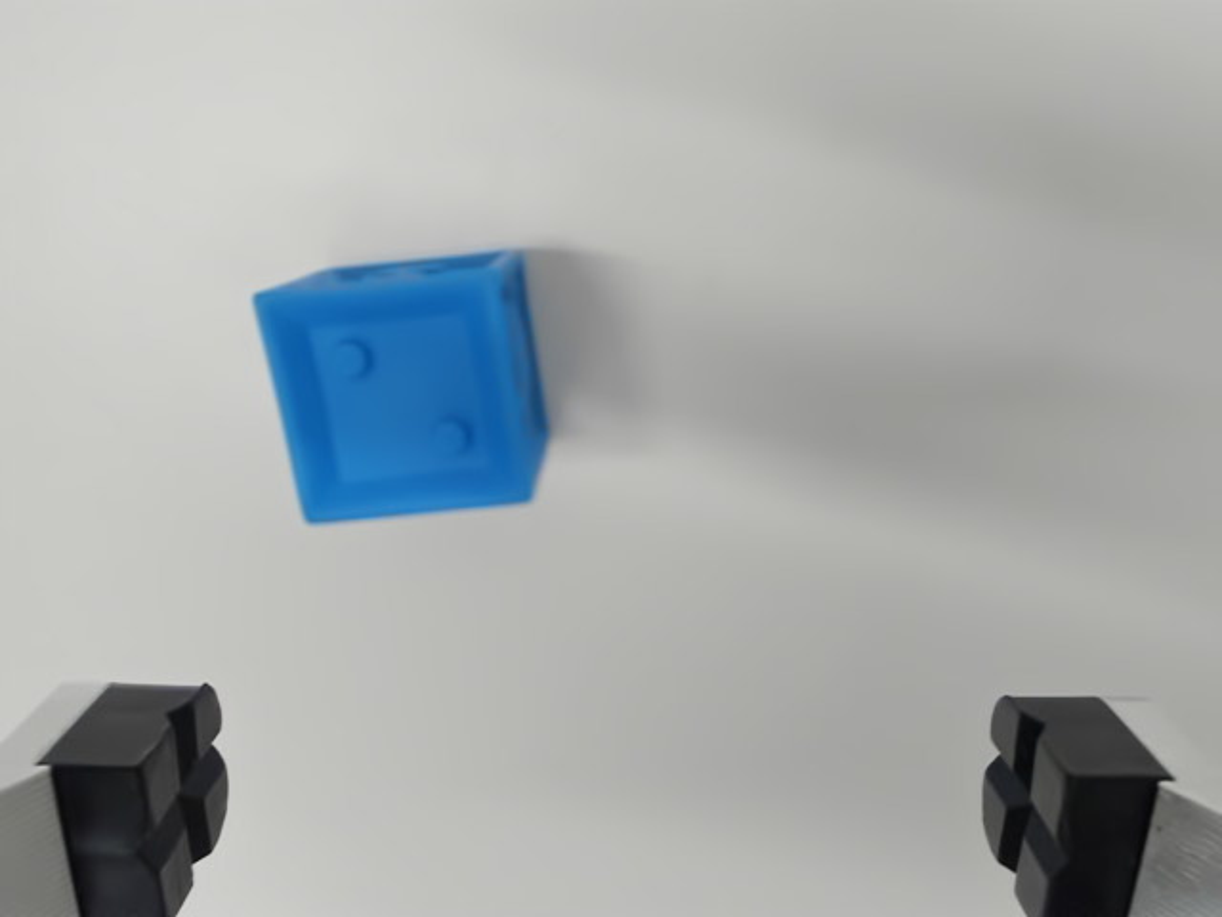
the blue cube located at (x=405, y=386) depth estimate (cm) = 21.5
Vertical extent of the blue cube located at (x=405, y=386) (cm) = 5.2
